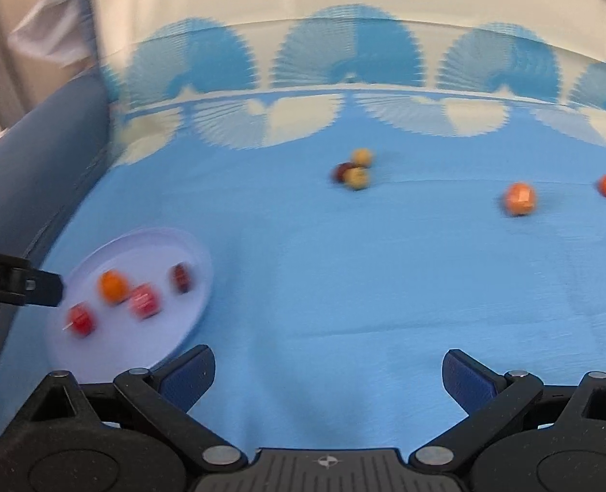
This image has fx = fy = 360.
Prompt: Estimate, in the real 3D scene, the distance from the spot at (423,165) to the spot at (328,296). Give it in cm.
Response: 24.8 centimetres.

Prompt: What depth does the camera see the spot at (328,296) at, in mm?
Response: 338 millimetres.

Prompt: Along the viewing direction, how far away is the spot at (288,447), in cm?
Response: 24.0 centimetres.

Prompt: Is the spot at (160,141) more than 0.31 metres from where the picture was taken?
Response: Yes.

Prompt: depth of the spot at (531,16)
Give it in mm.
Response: 484 millimetres.

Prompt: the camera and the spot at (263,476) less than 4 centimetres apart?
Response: No.

